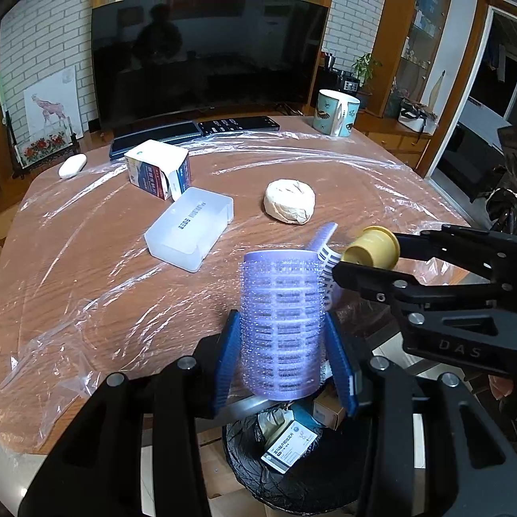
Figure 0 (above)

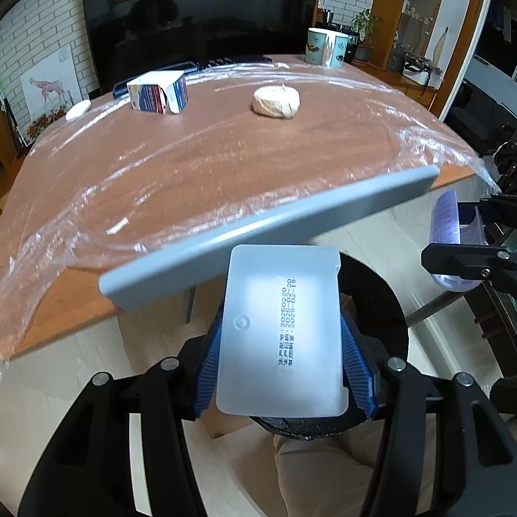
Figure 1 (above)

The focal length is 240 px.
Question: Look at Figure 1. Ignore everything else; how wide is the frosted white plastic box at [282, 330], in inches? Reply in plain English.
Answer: The estimated width of the frosted white plastic box at [282, 330] is 2.0 in.

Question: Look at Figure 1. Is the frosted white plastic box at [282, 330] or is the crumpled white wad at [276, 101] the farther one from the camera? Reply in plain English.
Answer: Given the frosted white plastic box at [282, 330] and the crumpled white wad at [276, 101], the farther one from the lens is the crumpled white wad.

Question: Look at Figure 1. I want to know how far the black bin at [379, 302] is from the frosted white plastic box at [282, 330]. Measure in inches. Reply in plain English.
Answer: Taking depth into account, the black bin at [379, 302] and the frosted white plastic box at [282, 330] are 9.8 in apart.

